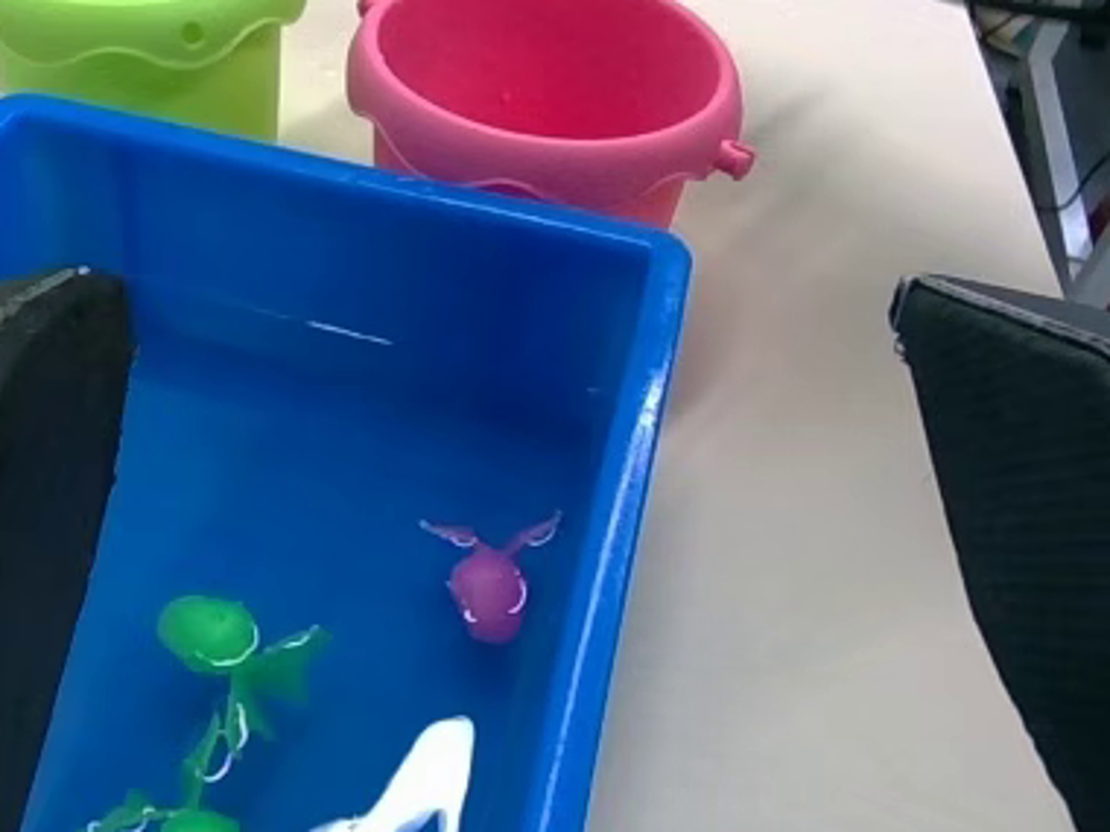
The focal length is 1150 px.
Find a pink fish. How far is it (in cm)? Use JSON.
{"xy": [486, 585], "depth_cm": 28.1}
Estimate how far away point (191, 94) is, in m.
0.356
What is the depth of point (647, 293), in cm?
28.1
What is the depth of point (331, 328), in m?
0.332
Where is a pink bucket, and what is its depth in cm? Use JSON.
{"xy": [550, 83], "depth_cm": 38.5}
